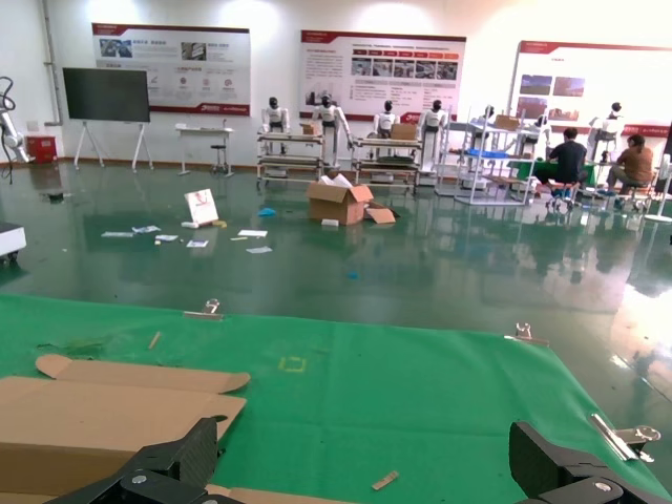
**Depth to point x=406, y=343, please. (in m) A rough figure will do. Format: JSON**
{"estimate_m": 0.7}

**Depth to point x=557, y=61, please. (in m) A rough figure will do. Format: JSON**
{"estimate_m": 6.5}

**Depth to point x=6, y=350, please. (in m) A rough figure will do. Format: JSON**
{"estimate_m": 0.6}

**Depth to point x=244, y=95, please. (in m) A rough figure will do. Format: JSON**
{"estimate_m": 7.1}

